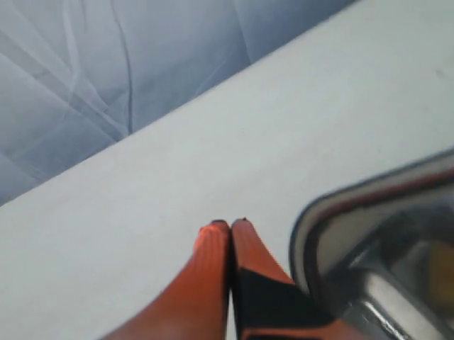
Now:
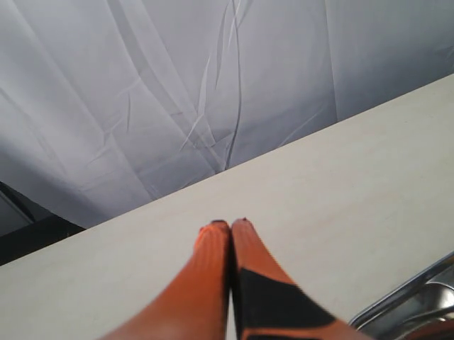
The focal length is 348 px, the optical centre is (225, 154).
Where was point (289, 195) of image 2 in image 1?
[193, 161]
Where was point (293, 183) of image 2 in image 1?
[197, 145]
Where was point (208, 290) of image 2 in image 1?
on the gripper
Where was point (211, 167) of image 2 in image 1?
[110, 136]
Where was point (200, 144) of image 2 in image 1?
[87, 109]
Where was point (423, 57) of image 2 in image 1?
out of view
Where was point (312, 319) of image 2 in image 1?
on the gripper
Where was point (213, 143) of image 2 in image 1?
[105, 107]
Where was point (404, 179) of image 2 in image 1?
[319, 126]
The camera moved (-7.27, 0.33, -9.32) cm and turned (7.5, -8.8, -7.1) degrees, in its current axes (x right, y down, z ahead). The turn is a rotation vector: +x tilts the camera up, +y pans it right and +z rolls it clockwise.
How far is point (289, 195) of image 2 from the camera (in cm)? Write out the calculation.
Same point in image 1: (193, 161)
Lens distortion: small
With the camera's turn undone = (193, 161) rotated by (-7.5, 8.8, 7.1) degrees = (243, 206)
Parallax in x = 243 - 289 = -46 px
Pixels from centre = 243 - 225 = 18 px
Depth = (focal length · move right - pixels from centre · move ahead) / parallax = (348 · (-7.27) - 18 · (-9.32)) / (-46) = (-2529.96 - (-167.76)) / (-46) = -2362.2 / (-46) = 51.4 cm
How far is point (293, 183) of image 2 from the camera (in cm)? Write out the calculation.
Same point in image 1: (197, 145)
Lens distortion: small
With the camera's turn undone = (197, 145) rotated by (-7.5, 8.8, 7.1) degrees = (249, 191)
Parallax in x = 249 - 293 = -44 px
Pixels from centre = 249 - 225 = 24 px
Depth = (focal length · move right - pixels from centre · move ahead) / parallax = (348 · (-7.27) - 24 · (-9.32)) / (-44) = (-2529.96 - (-223.68)) / (-44) = -2306.28 / (-44) = 52.4 cm
